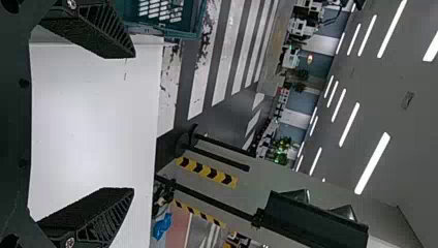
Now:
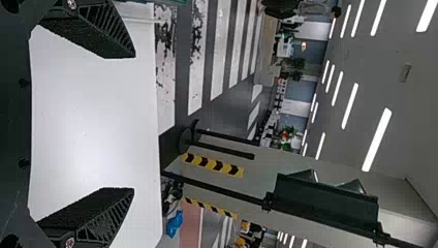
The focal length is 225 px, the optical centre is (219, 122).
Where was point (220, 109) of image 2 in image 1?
[220, 115]
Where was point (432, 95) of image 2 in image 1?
[432, 126]
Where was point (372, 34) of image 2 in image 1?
[378, 56]
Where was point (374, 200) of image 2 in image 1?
[364, 230]
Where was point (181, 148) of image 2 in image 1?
[177, 152]
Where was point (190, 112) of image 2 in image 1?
[190, 116]
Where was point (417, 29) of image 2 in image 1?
[424, 58]
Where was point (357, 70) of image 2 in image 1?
[360, 89]
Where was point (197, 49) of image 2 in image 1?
[204, 54]
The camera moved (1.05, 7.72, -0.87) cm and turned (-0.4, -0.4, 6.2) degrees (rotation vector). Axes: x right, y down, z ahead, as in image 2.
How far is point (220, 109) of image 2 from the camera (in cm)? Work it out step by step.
Match in image 1: (220, 115)
Lens distortion: small
With the camera's turn undone = (220, 115) rotated by (0.4, 0.4, -6.2) degrees = (221, 113)
Parallax in y = 113 - 109 = 4 px, too small to triangulate
Estimated depth ≈ 398.3 cm
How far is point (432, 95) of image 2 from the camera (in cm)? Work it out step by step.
Match in image 1: (432, 126)
Lens distortion: small
With the camera's turn undone = (432, 126) rotated by (0.4, 0.4, -6.2) degrees = (434, 101)
Parallax in y = 101 - 95 = 6 px, too small to triangulate
Estimated depth ≈ 259.3 cm
